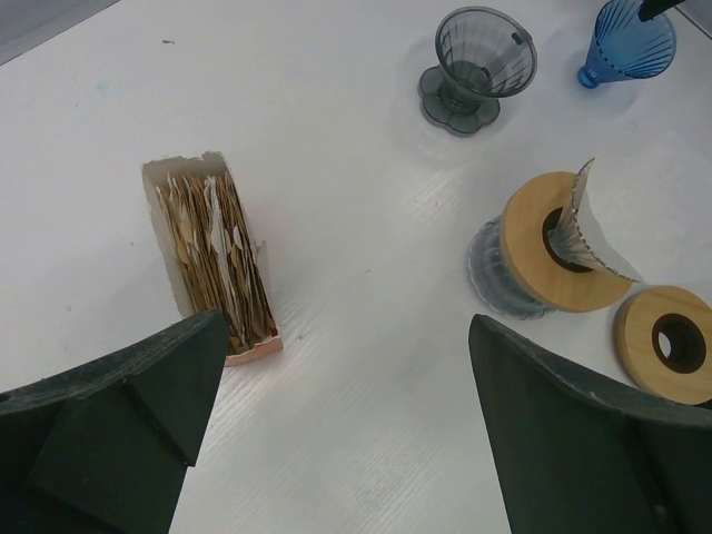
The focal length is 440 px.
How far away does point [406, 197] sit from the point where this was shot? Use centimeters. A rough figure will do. ~46 cm
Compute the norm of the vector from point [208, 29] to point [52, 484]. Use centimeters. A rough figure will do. ~52 cm
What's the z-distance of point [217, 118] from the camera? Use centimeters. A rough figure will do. ~45 cm
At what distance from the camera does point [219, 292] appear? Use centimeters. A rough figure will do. ~31 cm
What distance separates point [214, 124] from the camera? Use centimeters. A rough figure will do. ~44 cm
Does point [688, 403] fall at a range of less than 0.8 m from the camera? yes
